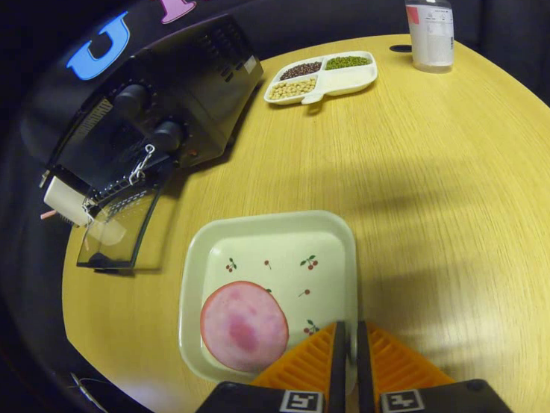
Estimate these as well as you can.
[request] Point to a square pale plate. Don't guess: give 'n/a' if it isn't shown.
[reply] x=269, y=252
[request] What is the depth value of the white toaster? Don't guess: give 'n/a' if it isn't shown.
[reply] n/a
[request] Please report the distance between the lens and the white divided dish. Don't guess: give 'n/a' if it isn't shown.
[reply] 29.3 centimetres
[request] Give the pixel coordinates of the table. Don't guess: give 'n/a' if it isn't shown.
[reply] x=478, y=200
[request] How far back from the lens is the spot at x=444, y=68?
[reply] 22.5 centimetres
